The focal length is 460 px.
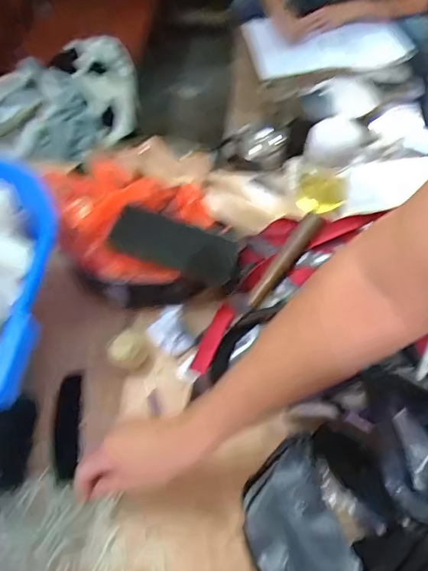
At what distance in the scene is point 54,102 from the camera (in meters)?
1.30

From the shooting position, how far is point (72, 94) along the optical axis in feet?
4.41

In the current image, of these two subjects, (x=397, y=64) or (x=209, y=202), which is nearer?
(x=209, y=202)

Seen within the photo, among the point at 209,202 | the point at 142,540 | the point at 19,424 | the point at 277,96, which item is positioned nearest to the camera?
the point at 142,540

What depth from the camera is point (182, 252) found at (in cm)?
58.8

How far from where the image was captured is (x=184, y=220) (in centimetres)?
60.0

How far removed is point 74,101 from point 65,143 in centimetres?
15.5

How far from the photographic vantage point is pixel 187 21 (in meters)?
2.02

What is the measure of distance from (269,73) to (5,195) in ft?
3.37

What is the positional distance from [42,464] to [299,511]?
0.950ft

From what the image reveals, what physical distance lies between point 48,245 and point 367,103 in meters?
0.90

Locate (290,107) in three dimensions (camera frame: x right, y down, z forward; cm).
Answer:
(18.8, -44.0, 113.0)

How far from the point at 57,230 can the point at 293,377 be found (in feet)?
1.16

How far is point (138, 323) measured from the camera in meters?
0.64

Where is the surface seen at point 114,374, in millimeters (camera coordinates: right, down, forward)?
(-126, 112, 575)

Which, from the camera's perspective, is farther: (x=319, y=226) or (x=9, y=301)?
(x=319, y=226)

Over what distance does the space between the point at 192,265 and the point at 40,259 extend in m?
0.19

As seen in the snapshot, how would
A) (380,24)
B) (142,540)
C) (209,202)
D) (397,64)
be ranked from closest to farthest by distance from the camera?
(142,540), (209,202), (397,64), (380,24)

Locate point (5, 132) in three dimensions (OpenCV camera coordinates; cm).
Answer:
(-57.1, -41.8, 125.3)

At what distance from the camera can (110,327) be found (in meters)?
0.64

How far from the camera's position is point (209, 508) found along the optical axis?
50.1 centimetres

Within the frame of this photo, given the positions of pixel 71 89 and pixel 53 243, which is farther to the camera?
pixel 71 89

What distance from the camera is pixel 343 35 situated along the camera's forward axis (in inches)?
55.76
